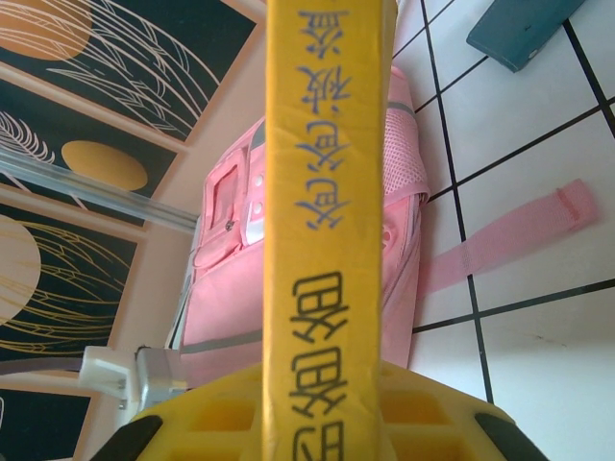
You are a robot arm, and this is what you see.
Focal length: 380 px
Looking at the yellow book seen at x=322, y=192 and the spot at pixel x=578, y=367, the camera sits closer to the yellow book seen at x=322, y=192.
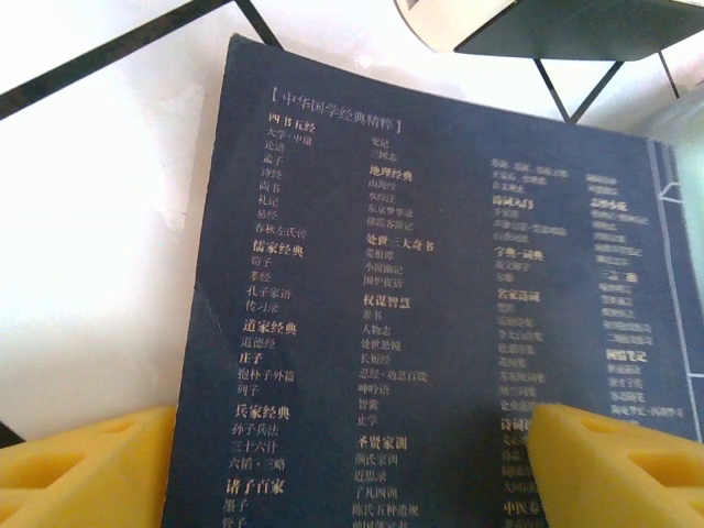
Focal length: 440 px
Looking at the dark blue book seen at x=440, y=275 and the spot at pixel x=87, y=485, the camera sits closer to the spot at pixel x=87, y=485.
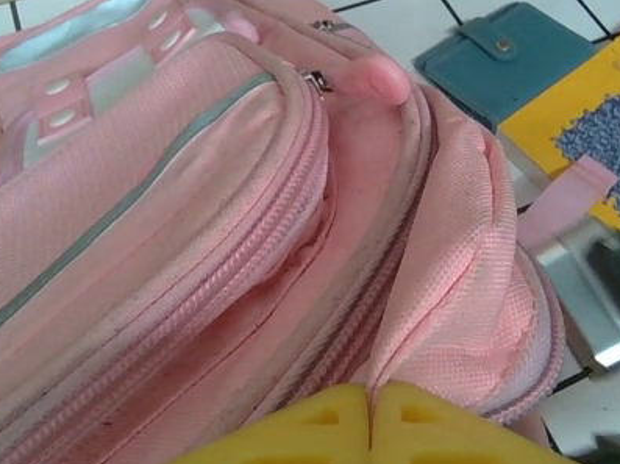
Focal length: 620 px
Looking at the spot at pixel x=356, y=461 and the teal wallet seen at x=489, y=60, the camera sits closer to the spot at pixel x=356, y=461.
